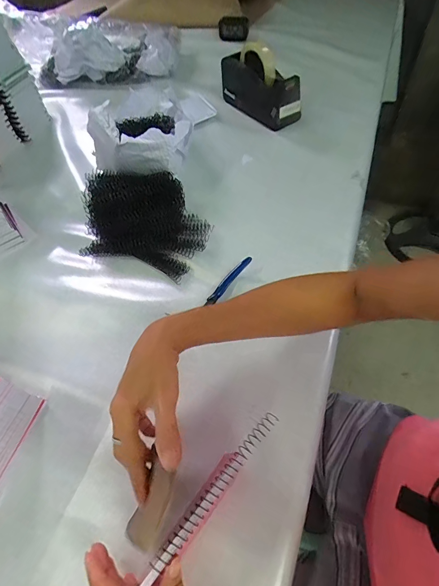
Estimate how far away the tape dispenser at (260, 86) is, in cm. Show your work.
Edges: (261, 44), (262, 125)
True span: about 17.5 cm
Span in pixels = sqrt((262 - 261)^2 + (125 - 44)^2) = 81 px
Focal length: about 340 px
Distance from the camera = focal length * true span / span in pixels = 340 * 17.5 / 81 = 73.5 cm
